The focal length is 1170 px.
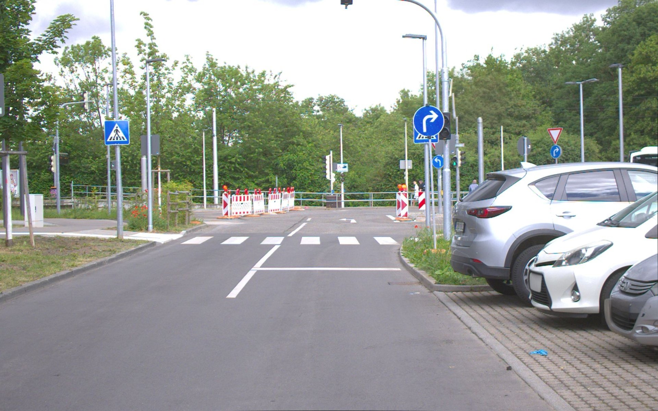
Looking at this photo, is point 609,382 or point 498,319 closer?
point 609,382

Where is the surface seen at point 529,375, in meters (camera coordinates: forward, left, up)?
(9.14, -1.58, -1.35)

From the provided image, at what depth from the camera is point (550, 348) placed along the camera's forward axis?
34.7 feet

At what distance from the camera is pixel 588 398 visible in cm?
816

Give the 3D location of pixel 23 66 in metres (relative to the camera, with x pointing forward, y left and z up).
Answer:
(23.44, 6.06, 2.68)

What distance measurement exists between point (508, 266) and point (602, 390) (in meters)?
5.13

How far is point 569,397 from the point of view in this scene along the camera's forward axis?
8.29m

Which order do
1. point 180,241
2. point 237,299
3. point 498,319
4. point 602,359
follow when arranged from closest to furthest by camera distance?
point 602,359
point 498,319
point 237,299
point 180,241

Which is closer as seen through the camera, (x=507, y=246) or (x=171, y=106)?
(x=507, y=246)

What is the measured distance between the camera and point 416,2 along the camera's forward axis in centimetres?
2593

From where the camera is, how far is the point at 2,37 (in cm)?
2267

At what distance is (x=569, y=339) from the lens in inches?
441

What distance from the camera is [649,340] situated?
9154mm

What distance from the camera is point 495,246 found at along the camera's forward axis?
13.7 m

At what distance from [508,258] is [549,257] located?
1715 millimetres

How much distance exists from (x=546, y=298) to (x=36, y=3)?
1426cm

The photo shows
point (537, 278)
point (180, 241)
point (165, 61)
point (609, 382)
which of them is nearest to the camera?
point (609, 382)

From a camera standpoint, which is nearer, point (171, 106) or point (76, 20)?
point (76, 20)

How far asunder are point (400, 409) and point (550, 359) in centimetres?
245

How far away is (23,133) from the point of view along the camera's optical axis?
23.4 m

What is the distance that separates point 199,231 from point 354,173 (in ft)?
120

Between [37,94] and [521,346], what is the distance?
14401 mm

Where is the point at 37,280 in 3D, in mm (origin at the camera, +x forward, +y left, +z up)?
(17246, 4247, -1160)
